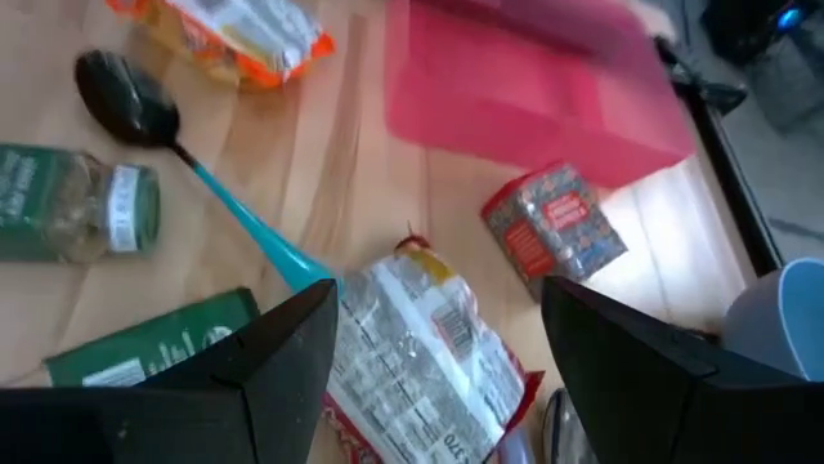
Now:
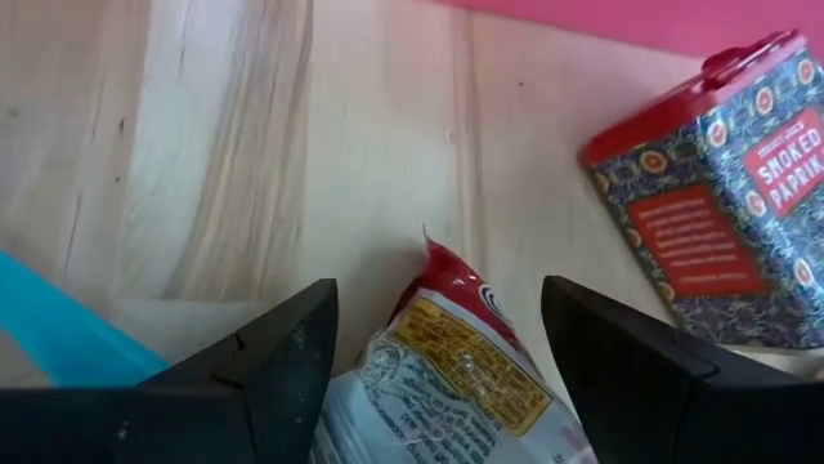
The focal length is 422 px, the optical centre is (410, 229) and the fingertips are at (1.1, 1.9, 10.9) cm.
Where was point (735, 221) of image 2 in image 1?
[537, 232]
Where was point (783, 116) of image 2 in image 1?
[560, 193]
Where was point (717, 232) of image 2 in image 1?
[533, 239]
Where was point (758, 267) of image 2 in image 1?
[549, 252]
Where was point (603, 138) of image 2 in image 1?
[488, 204]
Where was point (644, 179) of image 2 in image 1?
[505, 220]
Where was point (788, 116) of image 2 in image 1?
[562, 193]
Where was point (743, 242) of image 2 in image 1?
[541, 242]
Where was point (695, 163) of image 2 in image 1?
[518, 208]
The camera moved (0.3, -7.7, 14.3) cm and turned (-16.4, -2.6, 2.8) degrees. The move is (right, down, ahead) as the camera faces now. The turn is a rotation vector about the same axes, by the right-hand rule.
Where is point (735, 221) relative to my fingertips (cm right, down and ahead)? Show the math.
Match in image 1: (537, 232)
Lens distortion: small
With the camera's turn undone = (537, 232) rotated by (16.4, 2.6, -2.8) degrees = (561, 100)
Disparity in x = 561 - 735 = -174 px
Pixels from centre = 561 - 410 = 151 px
Depth = (focal length * move right - pixels from centre * move ahead) / disparity = (422 * 0.3 - 151 * 14.3) / (-174) = (126.6 - 2159.3) / (-174) = -2032.7 / (-174) = 11.7 cm
Right of the camera ≈ 9.2 cm
Down from the camera ≈ -0.2 cm
Offset = (right, down, depth) - fingertips = (9.2, -0.2, 11.7) - (1.1, 1.9, 10.9) = (8.1, -2.1, 0.8) cm
Between the fingers? no
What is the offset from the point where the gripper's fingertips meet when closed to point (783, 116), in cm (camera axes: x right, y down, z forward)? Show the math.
Match in image 1: (560, 193)
Lens distortion: small
With the camera's turn undone = (560, 193) rotated by (16.4, 2.6, -2.8) degrees = (589, 54)
Disparity in x = 589 - 783 = -194 px
Pixels from centre = 589 - 410 = 179 px
Depth = (focal length * move right - pixels from centre * move ahead) / disparity = (422 * 0.3 - 179 * 14.3) / (-194) = (126.6 - 2559.7) / (-194) = -2433.1 / (-194) = 12.5 cm
Right of the camera ≈ 11.2 cm
Down from the camera ≈ -3.4 cm
Offset = (right, down, depth) - fingertips = (11.2, -3.4, 12.5) - (1.1, 1.9, 10.9) = (10.1, -5.3, 1.6) cm
Between the fingers? no
